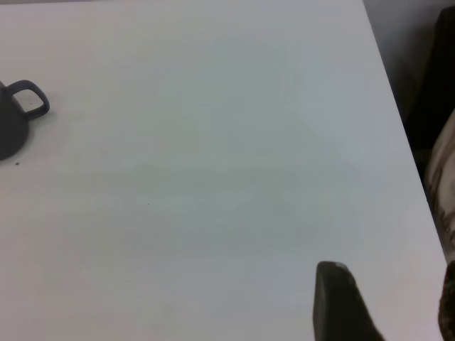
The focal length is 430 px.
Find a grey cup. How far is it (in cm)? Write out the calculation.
Pixel: (11, 125)
Endpoints: (24, 80), (24, 144)
Apparent size = 144 - 80 = 64 px
Physical size ~ 8.3 cm
Distance from the camera = focal length * physical size / apparent size = 430 * 8.3 / 64 = 55.8 cm
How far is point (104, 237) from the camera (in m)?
0.50
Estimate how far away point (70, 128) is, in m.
0.59
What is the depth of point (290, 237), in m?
0.50
